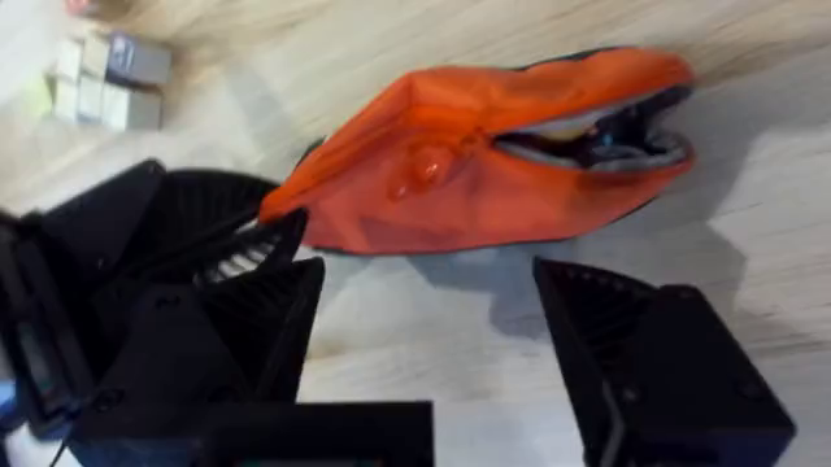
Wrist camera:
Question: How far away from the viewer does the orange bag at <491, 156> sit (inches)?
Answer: Around 7.5 in

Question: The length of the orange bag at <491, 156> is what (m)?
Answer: Around 0.174 m

